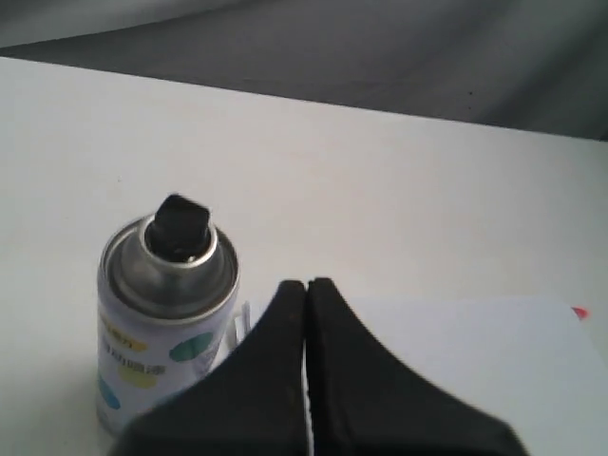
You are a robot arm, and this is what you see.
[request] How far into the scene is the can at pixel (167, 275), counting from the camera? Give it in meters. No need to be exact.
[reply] 0.19 m
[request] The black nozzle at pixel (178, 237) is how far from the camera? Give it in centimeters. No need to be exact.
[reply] 19 cm
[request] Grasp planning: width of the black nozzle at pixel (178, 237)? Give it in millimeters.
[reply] 24 mm
